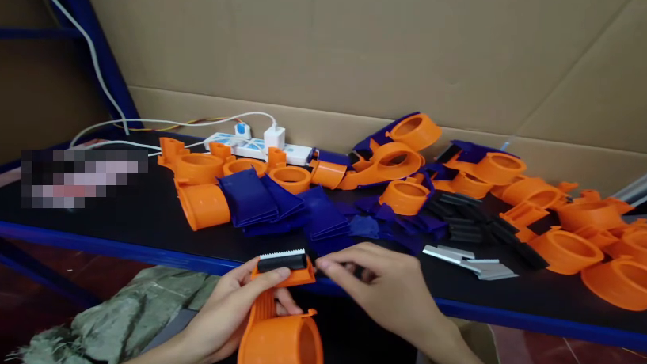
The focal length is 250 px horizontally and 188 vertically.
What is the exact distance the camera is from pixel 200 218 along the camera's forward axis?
0.314 metres

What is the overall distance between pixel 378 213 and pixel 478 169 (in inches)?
11.04

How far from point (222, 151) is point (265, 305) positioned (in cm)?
35.5

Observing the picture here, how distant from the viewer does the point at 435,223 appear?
16.02 inches

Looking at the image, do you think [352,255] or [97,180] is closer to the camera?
[352,255]

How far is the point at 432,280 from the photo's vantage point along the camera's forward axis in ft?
1.303

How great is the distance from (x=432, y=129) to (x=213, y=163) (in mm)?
379

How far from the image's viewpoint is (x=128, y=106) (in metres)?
0.553

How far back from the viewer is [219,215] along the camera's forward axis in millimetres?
324

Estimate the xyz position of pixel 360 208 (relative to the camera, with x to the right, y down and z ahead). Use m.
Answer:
(0.064, 0.062, 0.430)

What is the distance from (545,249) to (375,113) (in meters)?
0.406

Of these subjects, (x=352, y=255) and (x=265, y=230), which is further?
(x=265, y=230)

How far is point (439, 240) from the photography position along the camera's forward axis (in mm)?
385

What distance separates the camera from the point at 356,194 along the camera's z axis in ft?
1.644

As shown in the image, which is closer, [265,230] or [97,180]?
[265,230]

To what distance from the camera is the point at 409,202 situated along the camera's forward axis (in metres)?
0.416

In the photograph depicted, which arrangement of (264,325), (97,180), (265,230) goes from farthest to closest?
(97,180), (265,230), (264,325)

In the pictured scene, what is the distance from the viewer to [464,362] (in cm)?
20.0

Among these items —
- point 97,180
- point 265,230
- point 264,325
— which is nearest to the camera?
point 264,325

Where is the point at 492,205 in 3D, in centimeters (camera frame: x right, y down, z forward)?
(33.4, 6.5, 50.5)

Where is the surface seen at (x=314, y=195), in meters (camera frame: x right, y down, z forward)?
(-0.015, 0.030, 0.415)

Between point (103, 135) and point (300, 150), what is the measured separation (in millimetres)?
436

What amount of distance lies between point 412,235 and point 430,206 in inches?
4.21
